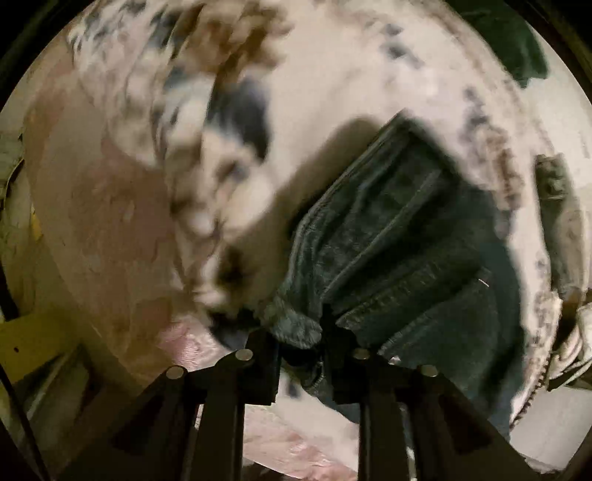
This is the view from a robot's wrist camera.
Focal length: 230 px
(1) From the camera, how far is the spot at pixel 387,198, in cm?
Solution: Around 11.7 centimetres.
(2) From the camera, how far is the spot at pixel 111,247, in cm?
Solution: Around 9.9 centimetres.
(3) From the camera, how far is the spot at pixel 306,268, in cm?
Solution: Around 11.0 centimetres.
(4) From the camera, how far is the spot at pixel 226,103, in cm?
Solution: Around 10.4 centimetres.
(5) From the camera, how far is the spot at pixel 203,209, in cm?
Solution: Around 10.7 centimetres.
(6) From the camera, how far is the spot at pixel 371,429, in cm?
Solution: Around 4.1 centimetres.
